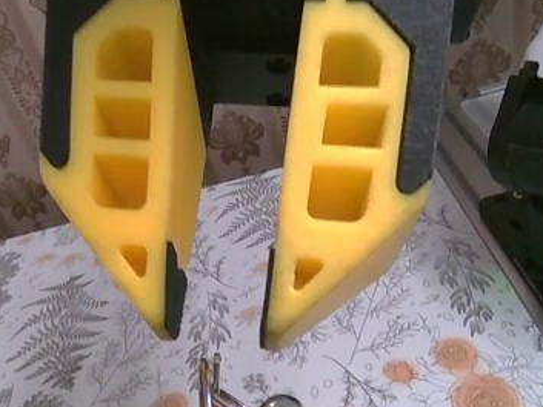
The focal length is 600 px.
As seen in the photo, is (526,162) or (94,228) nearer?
(94,228)

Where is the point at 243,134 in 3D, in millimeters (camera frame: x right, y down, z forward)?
(-34, -81, 712)

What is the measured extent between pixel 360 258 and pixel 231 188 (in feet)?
1.845

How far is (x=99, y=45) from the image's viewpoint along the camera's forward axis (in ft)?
0.363

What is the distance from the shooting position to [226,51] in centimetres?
15.3

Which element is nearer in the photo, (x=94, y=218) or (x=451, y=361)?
(x=94, y=218)

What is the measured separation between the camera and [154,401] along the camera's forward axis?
433 mm

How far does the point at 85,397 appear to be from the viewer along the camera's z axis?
0.451m

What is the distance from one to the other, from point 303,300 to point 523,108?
0.315 m

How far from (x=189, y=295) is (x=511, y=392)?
26.6cm

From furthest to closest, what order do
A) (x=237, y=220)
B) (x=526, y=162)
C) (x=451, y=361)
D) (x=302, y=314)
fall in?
(x=237, y=220)
(x=451, y=361)
(x=526, y=162)
(x=302, y=314)

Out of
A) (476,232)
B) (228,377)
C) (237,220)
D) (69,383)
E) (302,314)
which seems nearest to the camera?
(302,314)

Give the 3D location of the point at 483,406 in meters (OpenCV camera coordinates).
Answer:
(0.129, 0.125, 0.376)

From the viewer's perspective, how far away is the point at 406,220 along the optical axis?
0.107 m

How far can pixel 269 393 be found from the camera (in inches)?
16.41

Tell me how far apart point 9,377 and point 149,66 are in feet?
1.501

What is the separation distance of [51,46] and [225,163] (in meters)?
0.618

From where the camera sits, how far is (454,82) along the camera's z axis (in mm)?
702

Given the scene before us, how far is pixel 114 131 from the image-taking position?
0.384 feet

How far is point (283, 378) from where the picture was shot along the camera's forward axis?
1.399 ft

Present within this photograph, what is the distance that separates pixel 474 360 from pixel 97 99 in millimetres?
361

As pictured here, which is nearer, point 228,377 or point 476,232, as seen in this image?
point 228,377

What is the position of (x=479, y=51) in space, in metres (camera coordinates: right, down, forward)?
(0.222, -0.164, 0.686)
